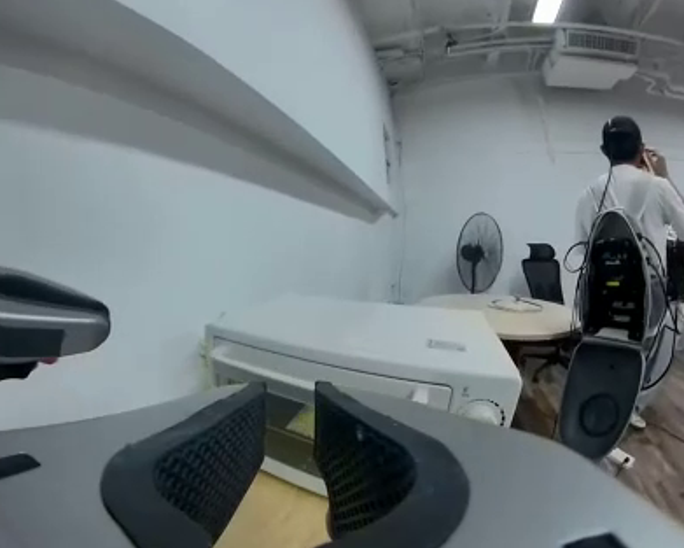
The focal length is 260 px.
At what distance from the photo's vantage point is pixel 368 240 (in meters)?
2.199

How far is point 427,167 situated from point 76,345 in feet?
10.988

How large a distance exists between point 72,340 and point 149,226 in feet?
1.360

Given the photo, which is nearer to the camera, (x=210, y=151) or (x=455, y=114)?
(x=210, y=151)

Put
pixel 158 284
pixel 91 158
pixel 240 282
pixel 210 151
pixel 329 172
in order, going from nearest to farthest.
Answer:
pixel 91 158, pixel 158 284, pixel 210 151, pixel 240 282, pixel 329 172

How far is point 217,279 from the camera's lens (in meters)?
0.632

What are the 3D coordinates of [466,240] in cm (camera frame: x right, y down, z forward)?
(129.2, -32.8, 271.5)

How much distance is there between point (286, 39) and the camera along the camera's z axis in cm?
59.5

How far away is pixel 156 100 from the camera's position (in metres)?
0.395

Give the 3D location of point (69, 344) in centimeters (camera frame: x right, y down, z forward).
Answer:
(-15.8, 4.6, 10.3)

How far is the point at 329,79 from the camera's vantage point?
935 mm

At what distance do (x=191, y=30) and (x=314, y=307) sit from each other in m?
0.551

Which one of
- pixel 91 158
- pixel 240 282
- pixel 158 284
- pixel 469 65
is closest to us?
pixel 91 158

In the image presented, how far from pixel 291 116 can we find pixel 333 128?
362mm

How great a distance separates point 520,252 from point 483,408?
3028 millimetres

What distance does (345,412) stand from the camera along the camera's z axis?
0.085 m

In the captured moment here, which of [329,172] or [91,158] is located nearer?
[91,158]

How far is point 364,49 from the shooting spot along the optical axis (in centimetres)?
171.4

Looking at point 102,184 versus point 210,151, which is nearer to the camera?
point 102,184

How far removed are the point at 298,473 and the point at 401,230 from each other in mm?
2978

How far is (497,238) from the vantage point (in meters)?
2.668

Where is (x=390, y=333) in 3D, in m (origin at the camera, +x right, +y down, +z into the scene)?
(0.070, 0.084, 0.380)

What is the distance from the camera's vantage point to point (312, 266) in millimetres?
1203
